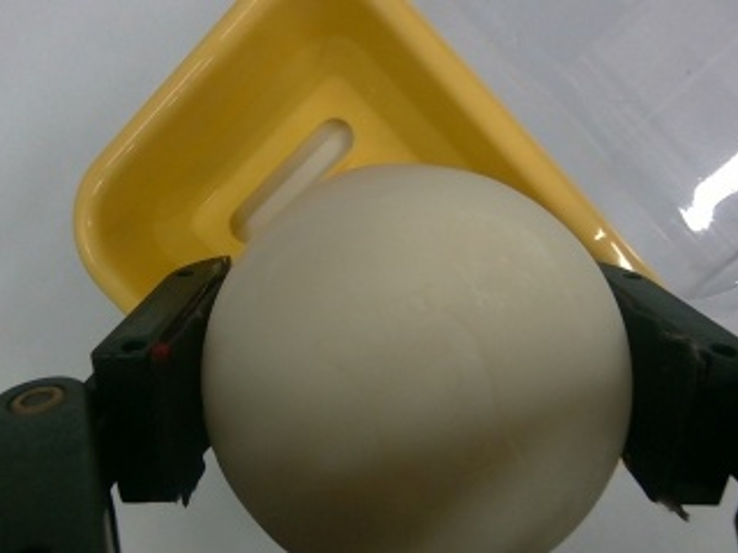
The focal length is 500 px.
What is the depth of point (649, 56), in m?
0.13
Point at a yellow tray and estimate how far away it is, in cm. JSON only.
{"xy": [310, 67], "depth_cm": 12.3}
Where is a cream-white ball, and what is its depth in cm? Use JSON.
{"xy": [418, 355], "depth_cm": 6.8}
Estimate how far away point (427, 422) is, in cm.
6.8
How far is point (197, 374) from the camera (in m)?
0.08
